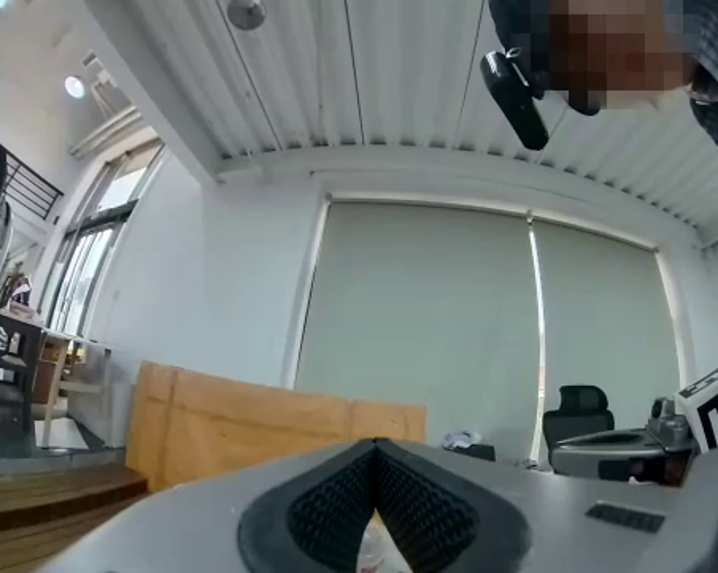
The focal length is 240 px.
In this image, which is closer: point <218, 456> or point <382, 124>?
point <218, 456>
In this image, which is closer: point <474, 203> or point <512, 303>?
point <512, 303>
In this image, which is closer: point <172, 267> or point <280, 449>?
point <280, 449>
